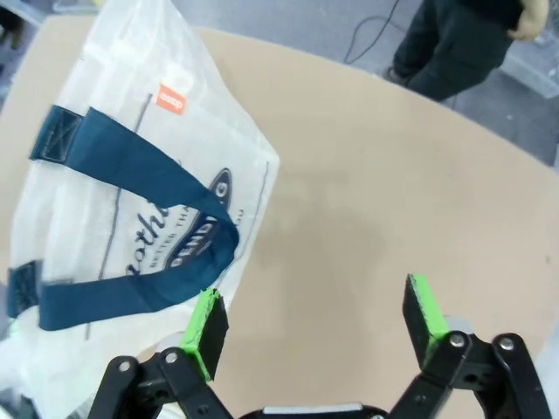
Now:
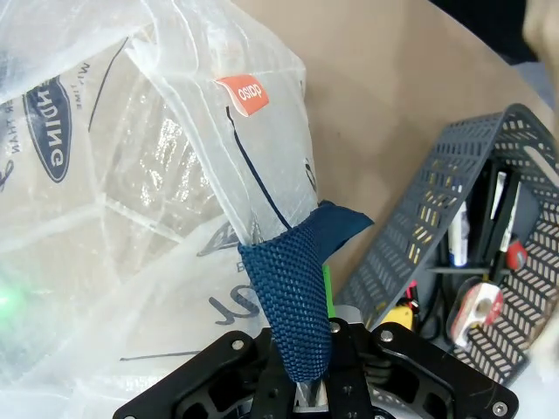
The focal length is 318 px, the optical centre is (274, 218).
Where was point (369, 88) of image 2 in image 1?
[334, 170]
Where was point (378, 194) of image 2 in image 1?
[352, 254]
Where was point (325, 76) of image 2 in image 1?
[298, 165]
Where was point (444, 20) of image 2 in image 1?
[392, 98]
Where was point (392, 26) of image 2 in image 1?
[348, 114]
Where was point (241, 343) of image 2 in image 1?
on the gripper
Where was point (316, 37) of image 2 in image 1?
[289, 135]
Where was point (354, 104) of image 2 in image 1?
[323, 185]
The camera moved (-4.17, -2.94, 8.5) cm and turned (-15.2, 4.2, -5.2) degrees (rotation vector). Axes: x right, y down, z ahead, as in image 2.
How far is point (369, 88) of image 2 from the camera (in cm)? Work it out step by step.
Same point in image 1: (334, 170)
Lens distortion: too large to triangulate
Depth by eye: about 32.2 cm
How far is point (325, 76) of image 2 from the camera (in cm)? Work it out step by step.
Same point in image 1: (298, 165)
Lens distortion: too large to triangulate
Depth by eye: about 32.6 cm
